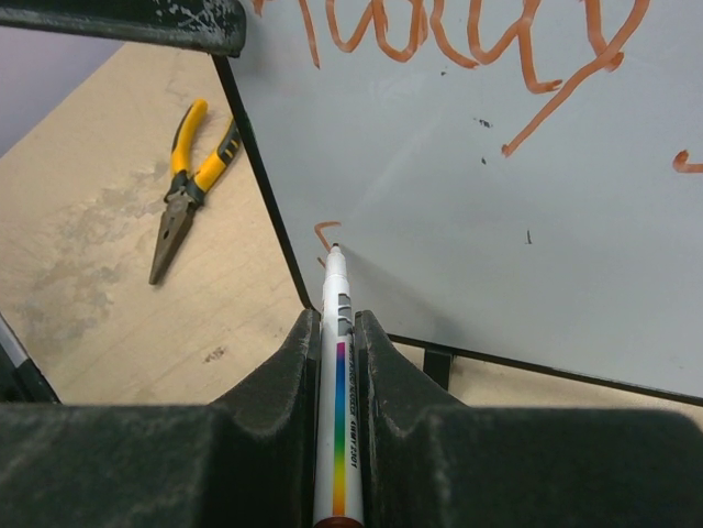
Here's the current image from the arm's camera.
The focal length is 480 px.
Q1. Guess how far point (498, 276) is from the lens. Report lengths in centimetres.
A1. 20.2

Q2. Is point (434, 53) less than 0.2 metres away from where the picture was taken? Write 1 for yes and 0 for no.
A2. 1

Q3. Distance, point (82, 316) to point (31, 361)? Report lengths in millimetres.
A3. 47

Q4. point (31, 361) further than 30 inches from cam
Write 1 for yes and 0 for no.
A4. 0

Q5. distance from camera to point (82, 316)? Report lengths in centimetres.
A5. 34.1

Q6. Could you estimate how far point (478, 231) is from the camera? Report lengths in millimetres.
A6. 188

